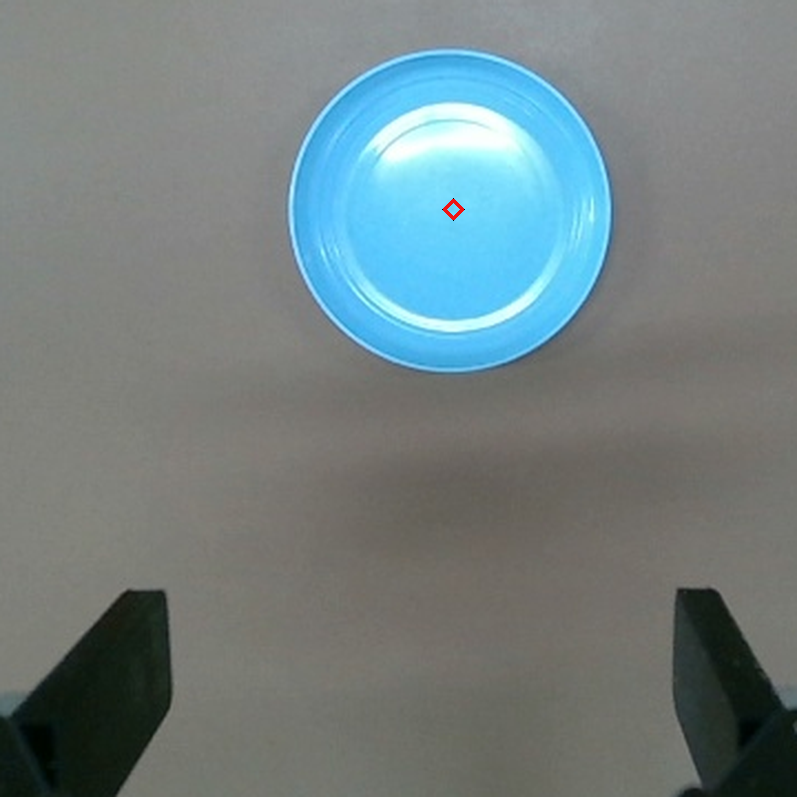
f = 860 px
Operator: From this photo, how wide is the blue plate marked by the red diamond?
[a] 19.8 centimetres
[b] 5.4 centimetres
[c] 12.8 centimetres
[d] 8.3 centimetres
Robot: a
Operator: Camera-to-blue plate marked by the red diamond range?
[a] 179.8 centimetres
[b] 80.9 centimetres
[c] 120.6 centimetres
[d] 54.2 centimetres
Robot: d
